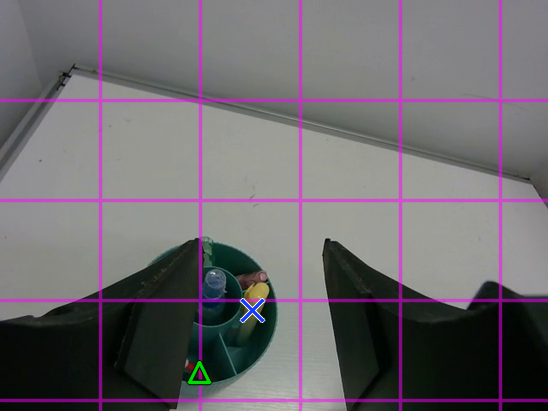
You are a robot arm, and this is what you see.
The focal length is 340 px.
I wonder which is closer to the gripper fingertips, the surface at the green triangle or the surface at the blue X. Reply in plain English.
The nearer one: the surface at the blue X.
